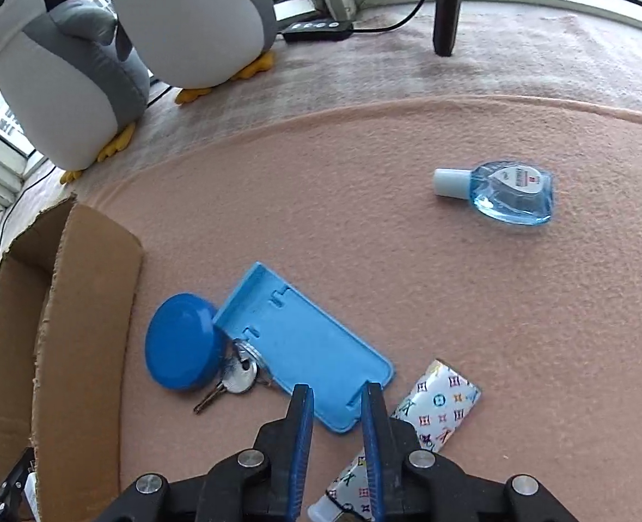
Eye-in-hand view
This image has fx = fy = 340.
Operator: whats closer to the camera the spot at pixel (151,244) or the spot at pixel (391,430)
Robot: The spot at pixel (391,430).
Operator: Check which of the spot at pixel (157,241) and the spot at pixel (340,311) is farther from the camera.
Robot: The spot at pixel (157,241).
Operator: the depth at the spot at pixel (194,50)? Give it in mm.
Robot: Approximately 230mm.
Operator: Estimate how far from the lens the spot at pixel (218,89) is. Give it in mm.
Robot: Approximately 277mm.
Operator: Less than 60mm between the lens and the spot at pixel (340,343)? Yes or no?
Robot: No.
